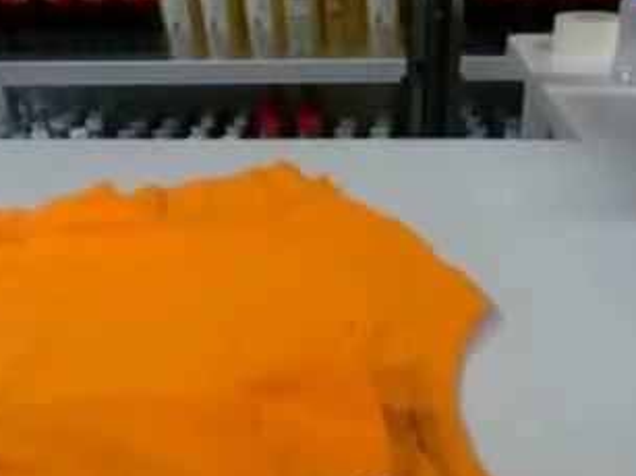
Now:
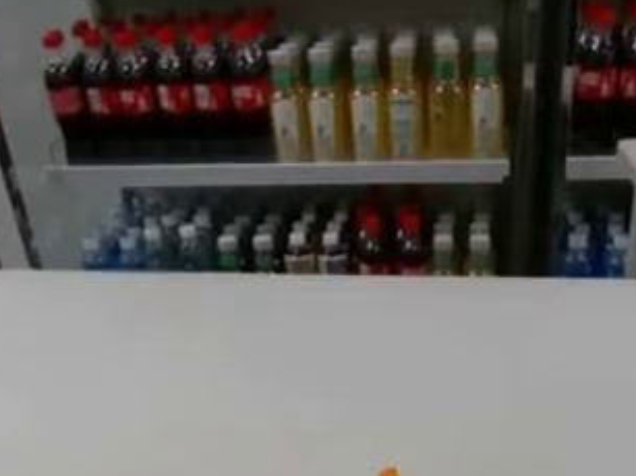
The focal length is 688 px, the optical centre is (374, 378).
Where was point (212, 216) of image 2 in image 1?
[105, 120]
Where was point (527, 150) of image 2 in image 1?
[423, 51]
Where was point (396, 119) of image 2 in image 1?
[291, 13]
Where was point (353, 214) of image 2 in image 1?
[252, 118]
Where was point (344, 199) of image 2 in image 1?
[244, 105]
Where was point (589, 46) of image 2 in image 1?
out of view
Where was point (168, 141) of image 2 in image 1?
[50, 34]
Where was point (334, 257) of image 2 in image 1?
hidden
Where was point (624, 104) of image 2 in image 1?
[514, 2]
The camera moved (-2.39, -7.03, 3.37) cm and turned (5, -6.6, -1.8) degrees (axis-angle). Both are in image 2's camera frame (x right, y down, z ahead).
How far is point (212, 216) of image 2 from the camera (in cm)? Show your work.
Match in image 1: (105, 120)
Lens distortion: small
With the camera's turn undone = (105, 120) rotated by (-5, 6.6, 1.8) degrees = (206, 188)
Parallax in y = 188 - 216 = -28 px
Pixels from centre = 188 - 378 = -190 px
Depth = (focal length * move down - pixels from centre * move ahead) / parallax = (688 * (-7.03) - (-190) * 3.37) / (-28) = (-4836.64 - (-640.3)) / (-28) = -4196.34 / (-28) = 149.9 cm
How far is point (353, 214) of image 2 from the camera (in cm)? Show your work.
Match in image 1: (252, 118)
Lens distortion: small
With the camera's turn undone = (252, 118) rotated by (-5, 6.6, 1.8) degrees = (342, 185)
Parallax in y = 185 - 214 = -29 px
Pixels from centre = 185 - 378 = -193 px
Depth = (focal length * move down - pixels from centre * move ahead) / parallax = (688 * (-7.03) - (-193) * 3.37) / (-29) = (-4836.64 - (-650.41)) / (-29) = -4186.23 / (-29) = 144.4 cm
